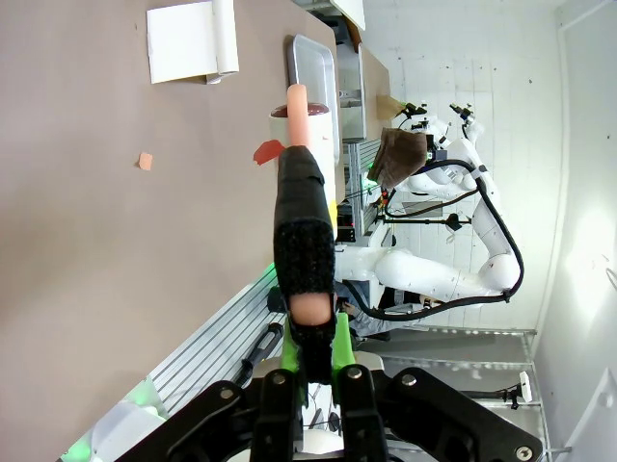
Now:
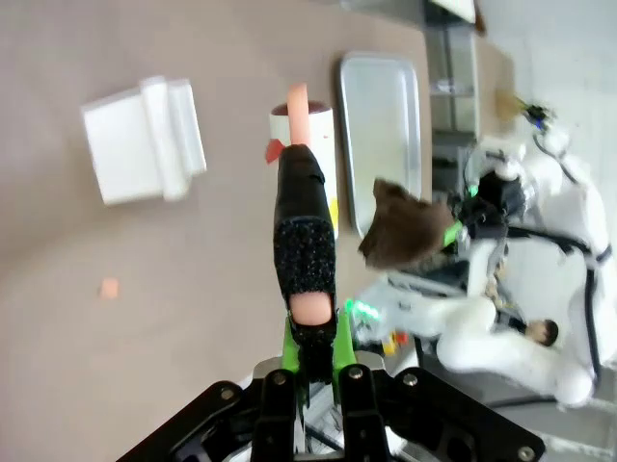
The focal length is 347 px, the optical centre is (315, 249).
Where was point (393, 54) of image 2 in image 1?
[317, 42]
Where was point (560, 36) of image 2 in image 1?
[433, 48]
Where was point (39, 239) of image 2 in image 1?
[98, 94]
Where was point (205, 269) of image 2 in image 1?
[212, 170]
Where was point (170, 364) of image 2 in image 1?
[183, 258]
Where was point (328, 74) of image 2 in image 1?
[282, 44]
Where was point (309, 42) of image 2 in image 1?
[273, 18]
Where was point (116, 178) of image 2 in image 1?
[171, 62]
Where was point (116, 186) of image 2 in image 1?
[169, 68]
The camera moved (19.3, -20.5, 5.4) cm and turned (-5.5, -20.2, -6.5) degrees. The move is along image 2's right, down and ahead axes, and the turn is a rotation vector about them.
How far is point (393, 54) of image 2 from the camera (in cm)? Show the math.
In image 1: (317, 42)
Lens distortion: too large to triangulate
Estimated depth ≈ 71.2 cm
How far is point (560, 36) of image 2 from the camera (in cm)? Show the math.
In image 1: (433, 48)
Lens distortion: too large to triangulate
Estimated depth ≈ 238.1 cm
